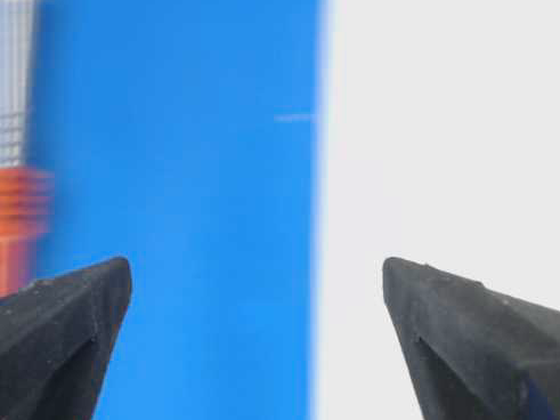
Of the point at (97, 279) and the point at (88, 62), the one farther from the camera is the point at (88, 62).
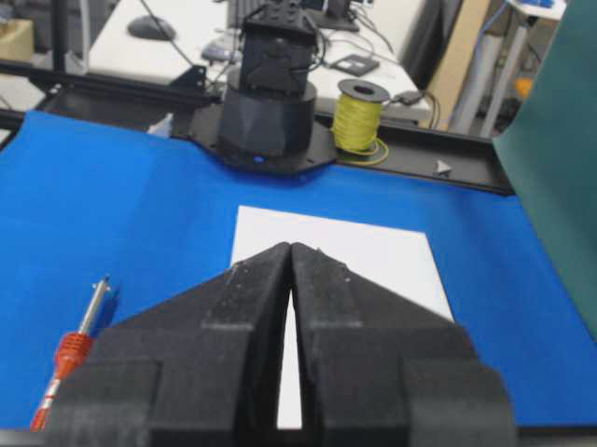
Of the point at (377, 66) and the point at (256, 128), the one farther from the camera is the point at (377, 66).
